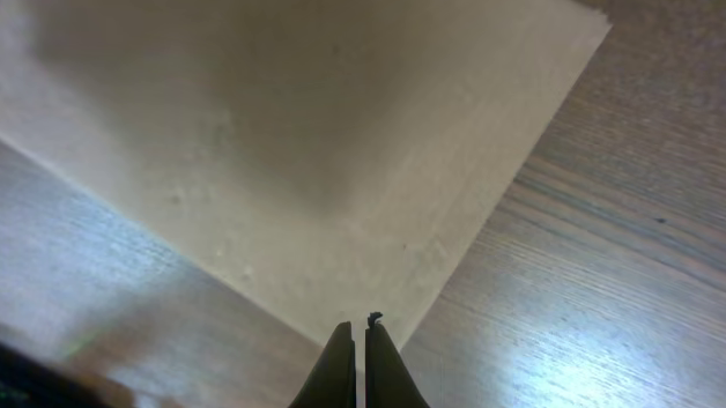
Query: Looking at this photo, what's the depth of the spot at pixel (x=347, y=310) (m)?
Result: The spot at pixel (x=347, y=310) appears at a camera distance of 0.137m.
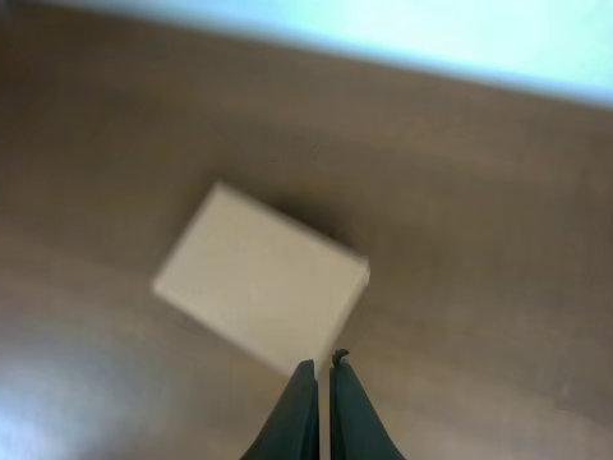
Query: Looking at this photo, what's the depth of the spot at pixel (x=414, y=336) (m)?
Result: The spot at pixel (x=414, y=336) appears at a camera distance of 0.508m.
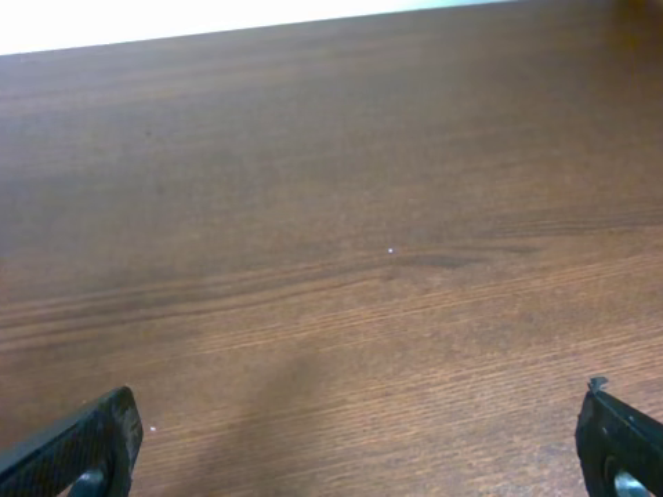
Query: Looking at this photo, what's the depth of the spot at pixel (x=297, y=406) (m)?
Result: The spot at pixel (x=297, y=406) appears at a camera distance of 0.228m.
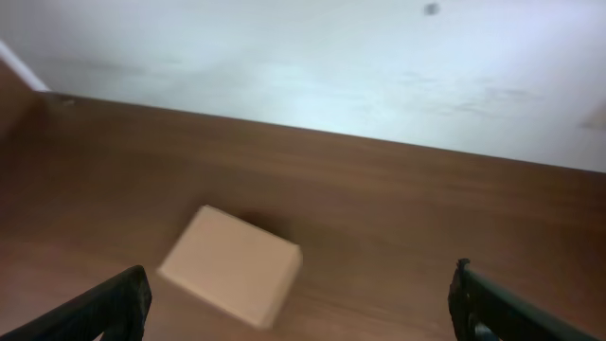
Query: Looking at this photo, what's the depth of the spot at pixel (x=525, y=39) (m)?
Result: The spot at pixel (x=525, y=39) appears at a camera distance of 0.487m.
